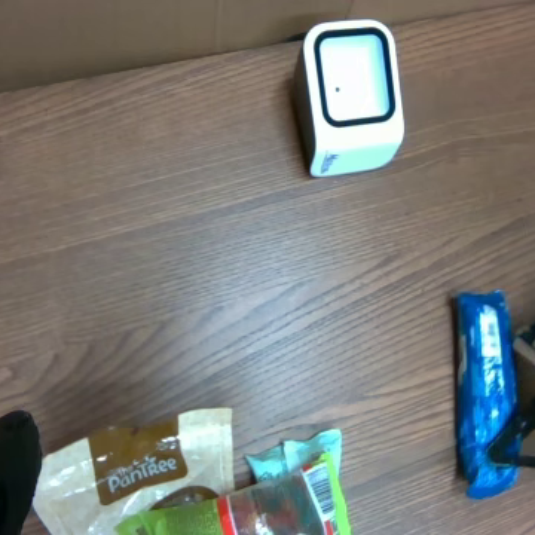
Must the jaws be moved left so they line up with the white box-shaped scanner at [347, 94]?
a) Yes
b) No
b
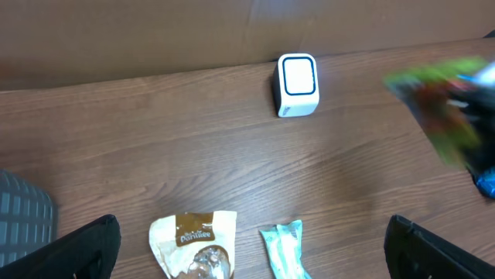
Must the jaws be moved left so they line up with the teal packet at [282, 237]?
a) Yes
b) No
b
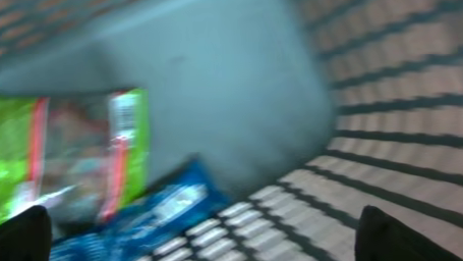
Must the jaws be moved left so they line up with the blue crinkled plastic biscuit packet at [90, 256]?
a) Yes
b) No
a
